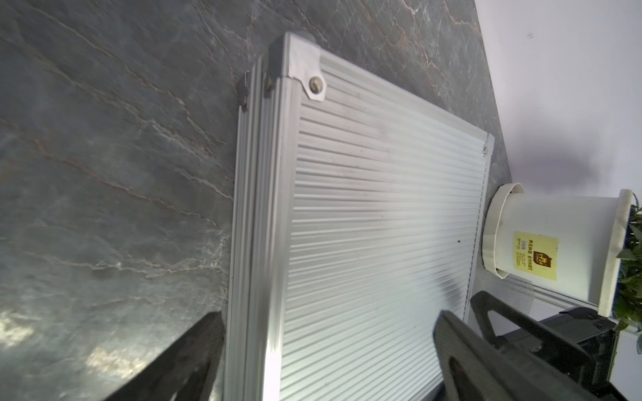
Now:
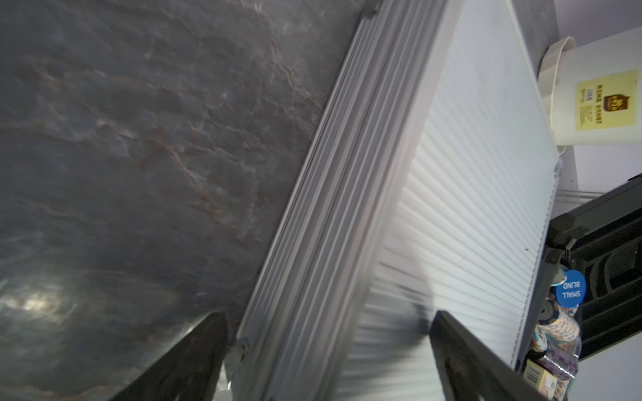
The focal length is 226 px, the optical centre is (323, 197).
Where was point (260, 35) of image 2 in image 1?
[211, 282]
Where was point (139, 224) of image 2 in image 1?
out of view
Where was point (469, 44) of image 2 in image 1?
[362, 328]
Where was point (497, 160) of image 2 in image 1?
[393, 382]
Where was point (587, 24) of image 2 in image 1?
[535, 169]
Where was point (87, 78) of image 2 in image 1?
[57, 365]
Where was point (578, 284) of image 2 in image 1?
out of view
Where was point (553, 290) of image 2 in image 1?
out of view
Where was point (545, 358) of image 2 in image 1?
out of view
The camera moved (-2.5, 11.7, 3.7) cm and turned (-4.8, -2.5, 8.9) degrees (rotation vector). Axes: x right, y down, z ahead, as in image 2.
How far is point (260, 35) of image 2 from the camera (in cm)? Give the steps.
In image 1: (211, 282)
Lens distortion: small, but non-square pixels can throw off triangulation
Estimated depth ≈ 10.5 cm
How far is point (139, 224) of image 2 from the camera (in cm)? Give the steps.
In image 1: out of view, so can't triangulate
Estimated depth ≈ 8.7 cm
